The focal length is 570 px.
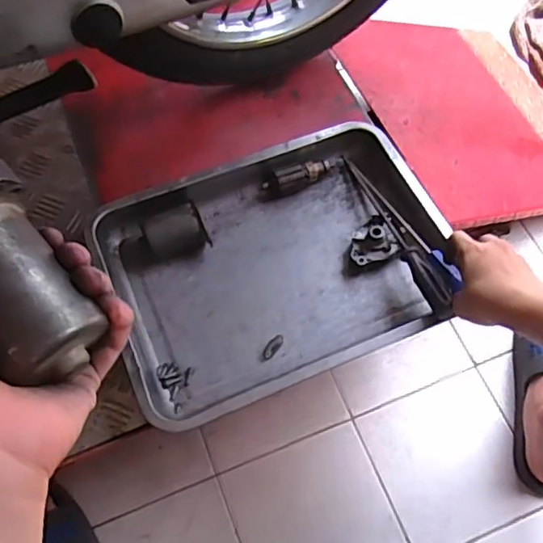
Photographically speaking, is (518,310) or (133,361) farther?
(133,361)

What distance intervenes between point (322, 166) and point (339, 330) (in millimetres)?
215

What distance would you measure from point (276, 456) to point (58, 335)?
589 mm

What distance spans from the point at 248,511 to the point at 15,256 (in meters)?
0.60

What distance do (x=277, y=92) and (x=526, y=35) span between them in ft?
1.90

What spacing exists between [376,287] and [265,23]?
1.198ft

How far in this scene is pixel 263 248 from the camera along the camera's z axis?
2.298ft

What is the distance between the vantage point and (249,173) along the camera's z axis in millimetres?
728

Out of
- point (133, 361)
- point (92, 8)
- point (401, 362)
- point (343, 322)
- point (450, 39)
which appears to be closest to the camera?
point (92, 8)

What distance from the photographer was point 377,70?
2.844 feet

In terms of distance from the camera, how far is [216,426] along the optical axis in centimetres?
77.8

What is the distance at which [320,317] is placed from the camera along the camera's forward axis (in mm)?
662

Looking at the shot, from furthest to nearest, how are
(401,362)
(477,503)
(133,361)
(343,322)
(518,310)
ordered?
(401,362), (477,503), (343,322), (133,361), (518,310)

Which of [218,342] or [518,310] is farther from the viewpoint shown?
[218,342]

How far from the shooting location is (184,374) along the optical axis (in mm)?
617

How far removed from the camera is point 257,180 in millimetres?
731

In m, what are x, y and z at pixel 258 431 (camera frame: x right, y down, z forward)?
(-0.018, 0.217, 0.777)

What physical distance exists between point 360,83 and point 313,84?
0.259ft

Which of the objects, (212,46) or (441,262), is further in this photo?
(212,46)

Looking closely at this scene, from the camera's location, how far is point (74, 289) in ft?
0.80

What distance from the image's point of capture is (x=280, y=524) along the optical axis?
73.4 centimetres

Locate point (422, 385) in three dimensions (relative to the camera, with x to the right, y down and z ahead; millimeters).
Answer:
(216, 163, 819)

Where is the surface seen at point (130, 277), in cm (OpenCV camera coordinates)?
(-16.7, 0.7, 67.5)
